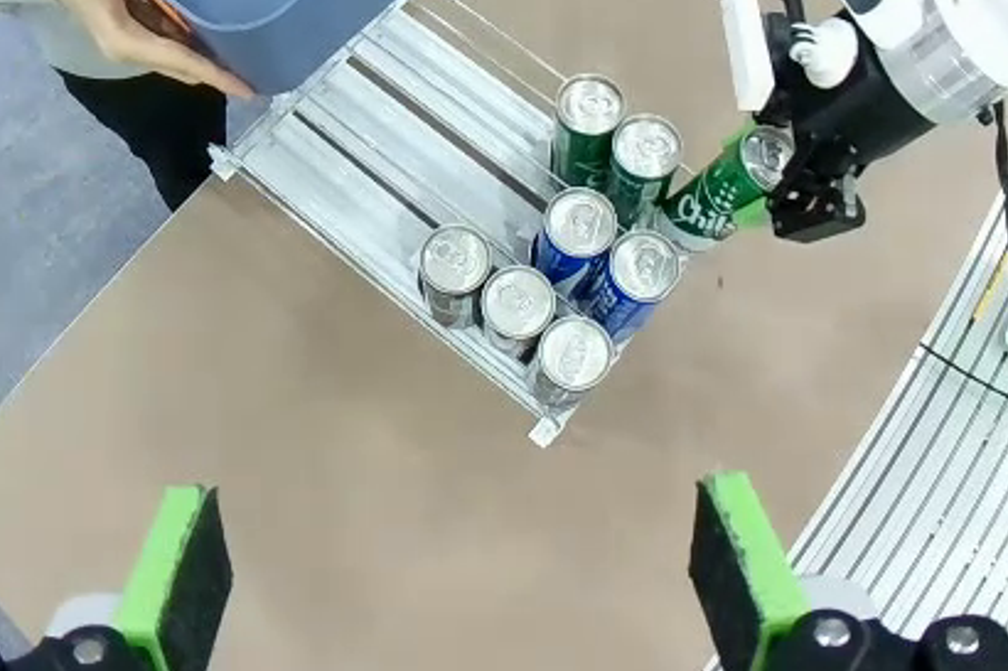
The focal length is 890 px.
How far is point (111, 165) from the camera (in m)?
1.743
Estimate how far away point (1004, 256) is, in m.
0.899
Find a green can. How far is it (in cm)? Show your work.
Location: (699, 215)
Endpoints: (709, 166), (752, 214)
Size in pixels = √((752 − 709)² + (214 − 166)²) = 64 px
Real size ≈ 4.5 cm
Distance from the camera = focal length × real size ÷ size in pixels = 890 × 4.5 ÷ 64 = 62.6 cm
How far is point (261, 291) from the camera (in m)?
0.740
